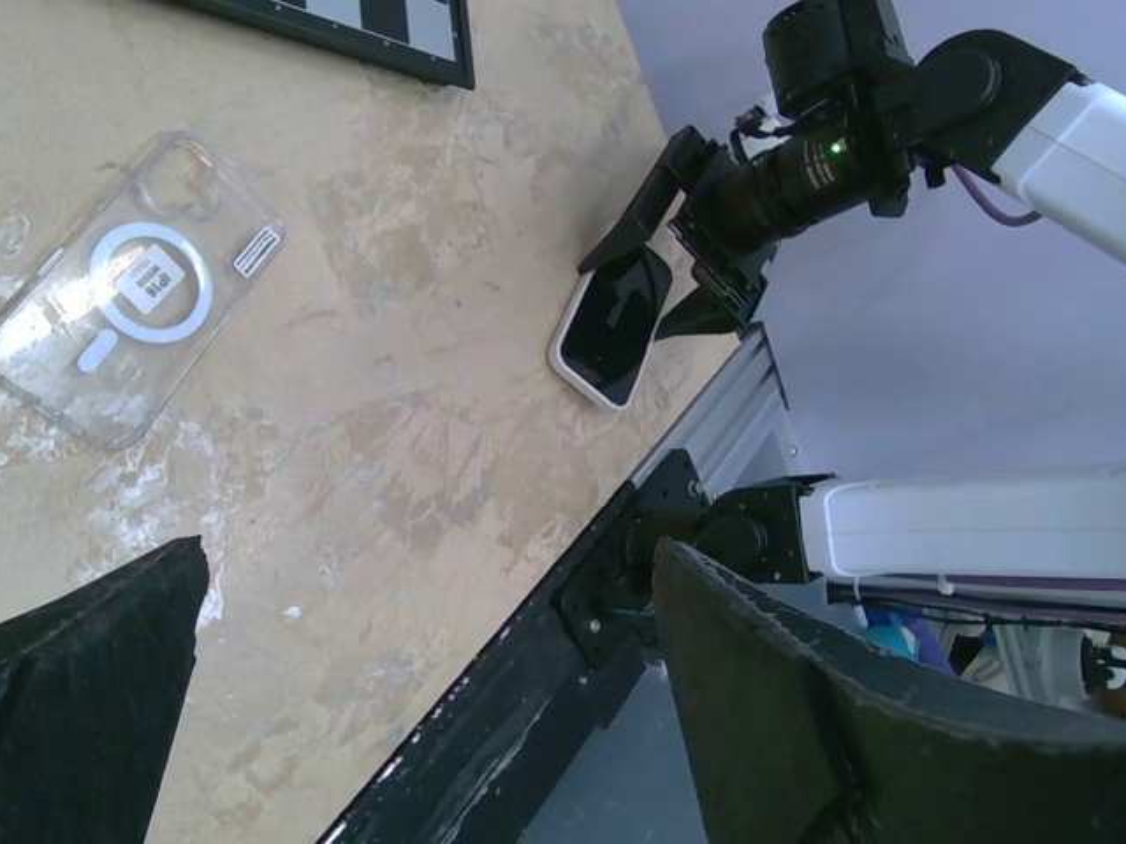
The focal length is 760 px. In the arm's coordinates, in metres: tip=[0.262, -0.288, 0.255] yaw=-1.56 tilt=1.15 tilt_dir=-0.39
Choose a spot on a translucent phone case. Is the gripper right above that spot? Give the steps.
Translucent phone case: pixel (97, 338)
Going straight down, the gripper lands at: (81, 546)
Error right in the image ≈ -0.002 m
Error up in the image ≈ 0.092 m
Image right, in the arm's axes = (cos(yaw), sin(yaw)) = (cos(-1.56), sin(-1.56)) = (0.011, -1.000)
Image up, in the arm's axes = (-sin(yaw), cos(yaw)) = (1.000, 0.011)
Move = error right × image right + error up × image up = -0.002 × (0.011, -1.000) + 0.092 × (1.000, 0.011) = (0.092, 0.003) m
Goal = tip + move = (0.262, -0.288) + (0.092, 0.003) = (0.354, -0.285) m
Length of the move = √(0.092² + 0.003²) = 0.092 m
Lined up (within 0.02 m)? 0.092 ≥ 0.02, so no
